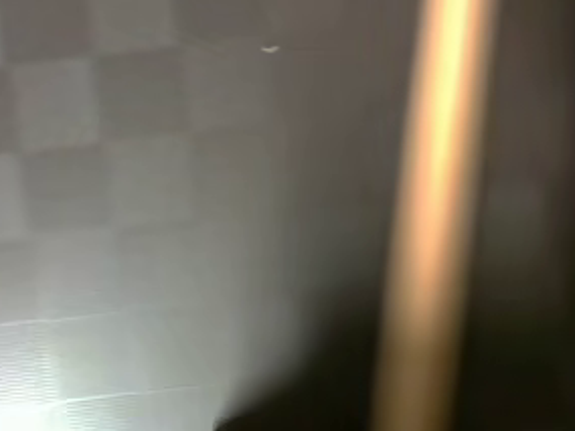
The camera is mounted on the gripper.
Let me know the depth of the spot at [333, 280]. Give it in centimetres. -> 9.8 cm
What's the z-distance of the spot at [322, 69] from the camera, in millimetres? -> 98 mm
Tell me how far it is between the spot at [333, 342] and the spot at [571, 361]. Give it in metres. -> 0.036 m
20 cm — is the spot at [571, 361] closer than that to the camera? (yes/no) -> yes
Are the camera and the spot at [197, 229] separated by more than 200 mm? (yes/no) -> no
